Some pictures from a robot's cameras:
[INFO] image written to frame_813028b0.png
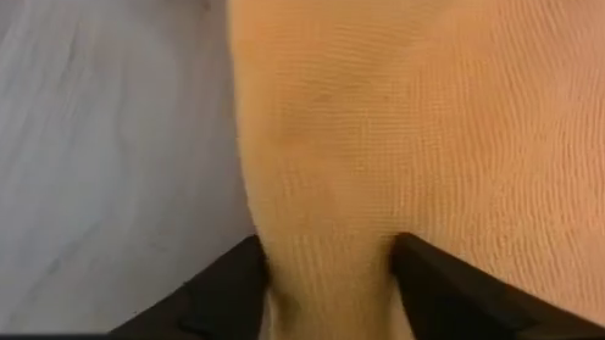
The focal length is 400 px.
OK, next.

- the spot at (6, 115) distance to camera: 9.1cm
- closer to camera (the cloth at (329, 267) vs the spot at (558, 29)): the cloth at (329, 267)
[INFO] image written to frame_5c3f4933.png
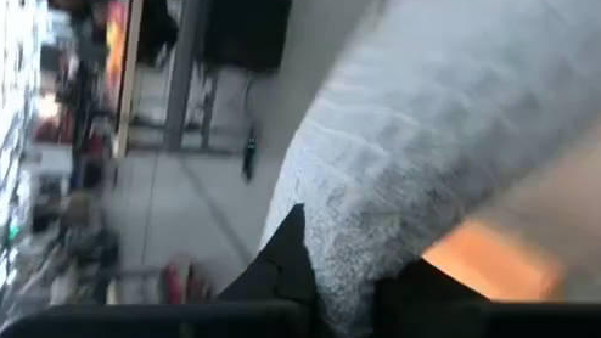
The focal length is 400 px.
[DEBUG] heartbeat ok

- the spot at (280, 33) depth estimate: 228.9cm
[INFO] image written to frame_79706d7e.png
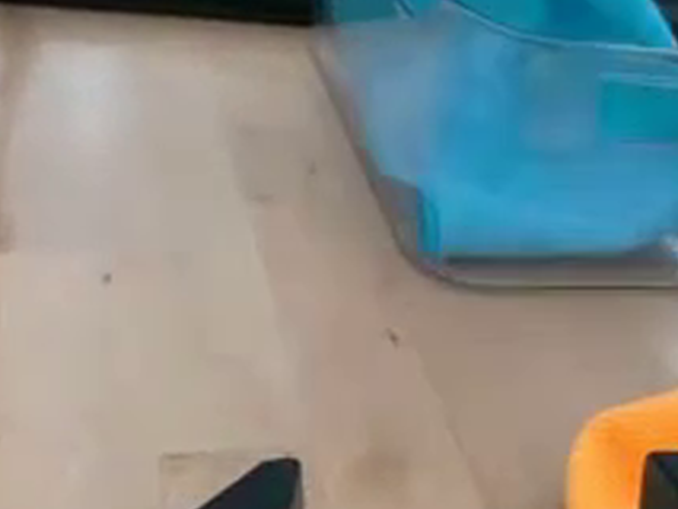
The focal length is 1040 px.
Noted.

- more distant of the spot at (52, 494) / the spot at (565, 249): the spot at (565, 249)
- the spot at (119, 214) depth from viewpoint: 39.1cm
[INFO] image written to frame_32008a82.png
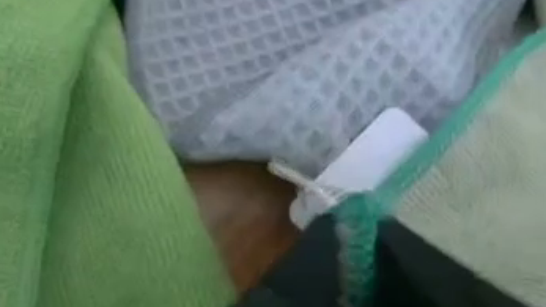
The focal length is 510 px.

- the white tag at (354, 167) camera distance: 14.6cm
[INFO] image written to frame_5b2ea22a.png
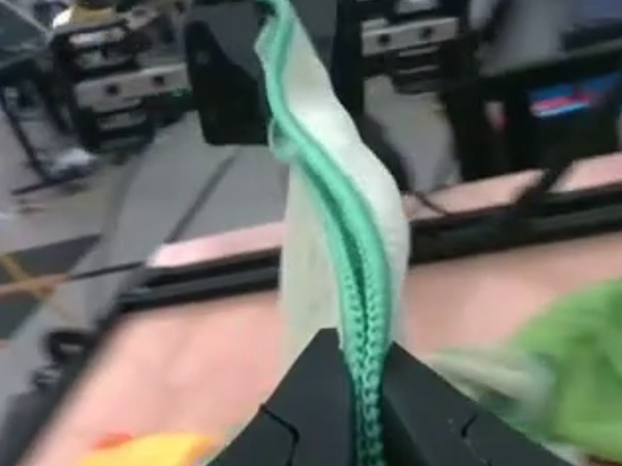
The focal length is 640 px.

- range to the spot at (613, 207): 69.4cm
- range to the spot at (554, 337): 52.1cm
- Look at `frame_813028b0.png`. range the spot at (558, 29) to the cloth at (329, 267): 10.0cm
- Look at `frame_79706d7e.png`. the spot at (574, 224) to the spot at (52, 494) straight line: 21.1cm
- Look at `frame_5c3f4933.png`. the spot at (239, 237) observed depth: 274.5cm
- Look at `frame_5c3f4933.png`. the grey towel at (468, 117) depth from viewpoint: 8.0cm
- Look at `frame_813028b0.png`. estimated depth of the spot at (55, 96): 9.4cm
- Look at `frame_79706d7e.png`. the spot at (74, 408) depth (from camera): 30.4cm
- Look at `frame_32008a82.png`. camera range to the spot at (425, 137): 15.2cm
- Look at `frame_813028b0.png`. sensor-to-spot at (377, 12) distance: 10.2cm
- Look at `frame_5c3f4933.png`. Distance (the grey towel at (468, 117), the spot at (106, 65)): 269.4cm
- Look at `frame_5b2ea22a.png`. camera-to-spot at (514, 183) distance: 83.0cm
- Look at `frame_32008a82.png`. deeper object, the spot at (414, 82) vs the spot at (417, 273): the spot at (414, 82)
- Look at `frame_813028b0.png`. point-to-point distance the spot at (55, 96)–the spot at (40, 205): 2.6cm
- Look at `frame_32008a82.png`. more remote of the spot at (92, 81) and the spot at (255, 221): the spot at (255, 221)
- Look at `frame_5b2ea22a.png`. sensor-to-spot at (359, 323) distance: 9.8cm
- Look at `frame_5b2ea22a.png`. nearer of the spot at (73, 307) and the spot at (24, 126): the spot at (73, 307)
